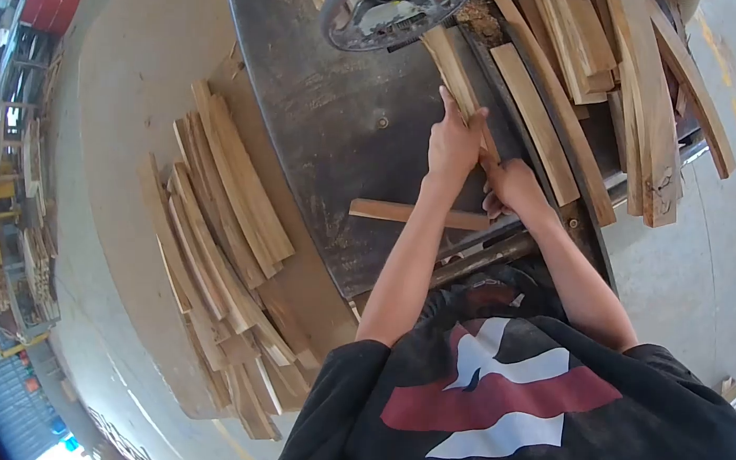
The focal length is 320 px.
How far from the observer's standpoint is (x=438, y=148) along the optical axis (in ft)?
1.470

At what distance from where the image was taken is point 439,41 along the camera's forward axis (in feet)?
1.495

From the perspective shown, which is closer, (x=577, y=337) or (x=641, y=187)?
(x=577, y=337)

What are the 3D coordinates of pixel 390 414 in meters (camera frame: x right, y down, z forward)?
(0.013, 0.175, 0.270)

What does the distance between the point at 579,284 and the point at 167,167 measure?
83.1cm

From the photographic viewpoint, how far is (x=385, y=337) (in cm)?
40.6

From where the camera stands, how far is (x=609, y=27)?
31.4 centimetres

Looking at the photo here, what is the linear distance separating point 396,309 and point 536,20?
519mm

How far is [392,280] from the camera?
1.349 feet

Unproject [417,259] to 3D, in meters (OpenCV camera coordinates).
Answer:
(0.063, 0.039, 0.416)

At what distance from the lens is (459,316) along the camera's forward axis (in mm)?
446

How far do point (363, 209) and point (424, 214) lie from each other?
0.126 metres

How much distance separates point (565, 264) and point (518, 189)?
0.126 meters

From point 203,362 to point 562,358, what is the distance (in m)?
0.783

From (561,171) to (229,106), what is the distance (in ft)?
2.092

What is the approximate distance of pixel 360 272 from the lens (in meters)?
0.586

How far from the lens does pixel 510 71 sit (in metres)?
0.418

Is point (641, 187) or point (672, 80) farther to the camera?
point (672, 80)

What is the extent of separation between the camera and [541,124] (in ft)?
1.392

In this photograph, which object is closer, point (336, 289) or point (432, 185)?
point (432, 185)

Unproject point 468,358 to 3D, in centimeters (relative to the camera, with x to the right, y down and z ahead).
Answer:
(10.6, 14.8, 33.3)
